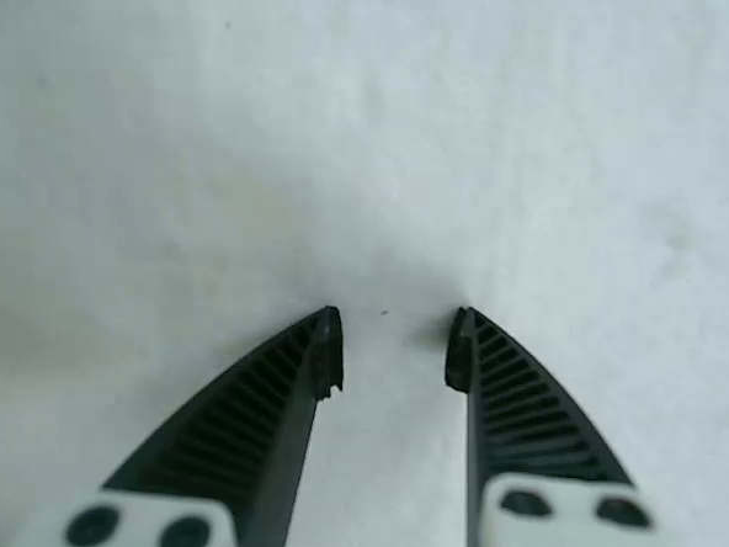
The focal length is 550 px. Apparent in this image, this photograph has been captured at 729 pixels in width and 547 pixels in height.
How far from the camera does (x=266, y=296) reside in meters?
0.124

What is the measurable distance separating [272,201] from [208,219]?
0.046 feet

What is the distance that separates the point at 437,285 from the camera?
126 mm

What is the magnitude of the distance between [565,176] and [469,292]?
0.033m

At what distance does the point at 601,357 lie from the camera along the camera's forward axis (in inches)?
5.32

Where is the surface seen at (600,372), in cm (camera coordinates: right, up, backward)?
(5.8, -2.5, -13.6)

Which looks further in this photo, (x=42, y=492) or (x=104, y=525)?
(x=42, y=492)

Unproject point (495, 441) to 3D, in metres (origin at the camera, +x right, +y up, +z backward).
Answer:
(0.021, -0.027, -0.089)

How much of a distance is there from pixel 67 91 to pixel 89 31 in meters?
0.012

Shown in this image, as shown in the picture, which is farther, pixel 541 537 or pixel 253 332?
pixel 253 332

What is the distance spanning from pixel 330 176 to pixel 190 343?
0.159ft

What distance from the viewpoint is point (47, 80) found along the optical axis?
108 millimetres

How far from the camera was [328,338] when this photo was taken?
0.115 metres

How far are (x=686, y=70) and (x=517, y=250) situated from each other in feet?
0.170

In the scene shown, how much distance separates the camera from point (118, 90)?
0.110 m

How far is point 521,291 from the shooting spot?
12.8cm

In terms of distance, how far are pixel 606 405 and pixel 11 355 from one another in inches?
5.48

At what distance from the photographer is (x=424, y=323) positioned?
0.423ft

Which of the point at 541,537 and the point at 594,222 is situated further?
the point at 594,222

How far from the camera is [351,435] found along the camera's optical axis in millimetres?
136

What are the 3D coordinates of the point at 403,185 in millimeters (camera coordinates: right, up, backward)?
(8, 19, -119)
